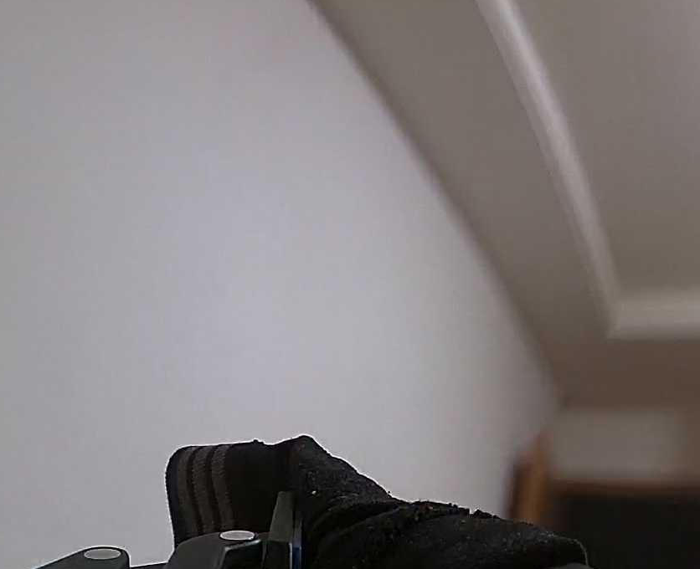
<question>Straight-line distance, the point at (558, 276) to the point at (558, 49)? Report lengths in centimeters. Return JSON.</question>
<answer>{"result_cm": 84.0}</answer>
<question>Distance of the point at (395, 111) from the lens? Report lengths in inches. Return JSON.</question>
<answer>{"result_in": 63.4}</answer>
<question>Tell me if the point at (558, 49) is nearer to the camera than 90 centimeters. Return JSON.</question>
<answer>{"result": false}</answer>
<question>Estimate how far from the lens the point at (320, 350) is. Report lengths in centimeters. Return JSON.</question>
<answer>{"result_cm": 125.2}</answer>
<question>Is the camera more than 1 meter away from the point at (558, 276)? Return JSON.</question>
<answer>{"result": true}</answer>
